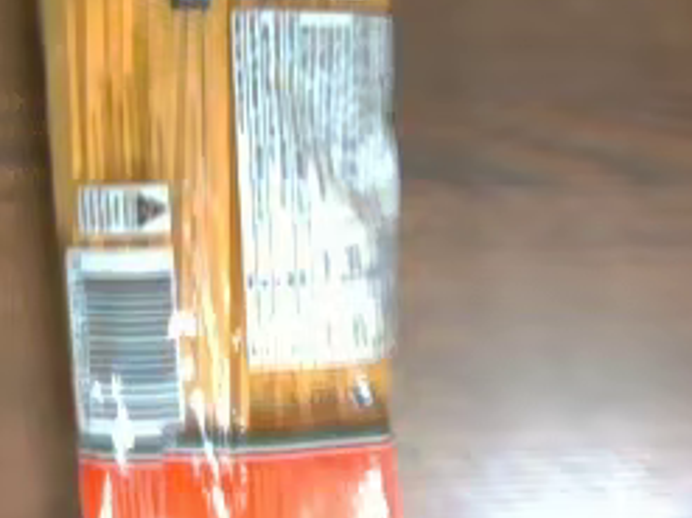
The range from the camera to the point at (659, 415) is 10.5 in.
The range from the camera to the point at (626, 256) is 10.1 in.
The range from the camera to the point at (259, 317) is 8.2 in.
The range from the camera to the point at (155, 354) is 8.1 in.
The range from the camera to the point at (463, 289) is 9.9 in.
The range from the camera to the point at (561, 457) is 10.4 in.
